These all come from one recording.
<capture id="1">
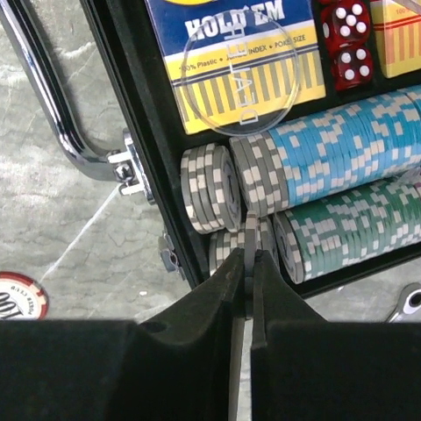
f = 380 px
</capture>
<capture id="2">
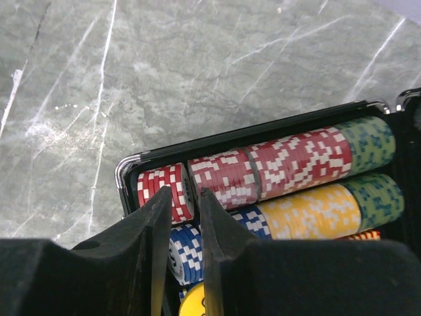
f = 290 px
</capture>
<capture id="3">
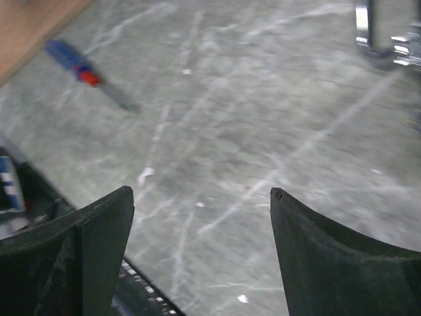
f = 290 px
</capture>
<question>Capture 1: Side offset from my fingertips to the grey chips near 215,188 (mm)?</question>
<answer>Left by 15 mm.</answer>
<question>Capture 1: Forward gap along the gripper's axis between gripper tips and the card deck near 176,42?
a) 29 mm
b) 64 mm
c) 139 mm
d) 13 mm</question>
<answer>b</answer>
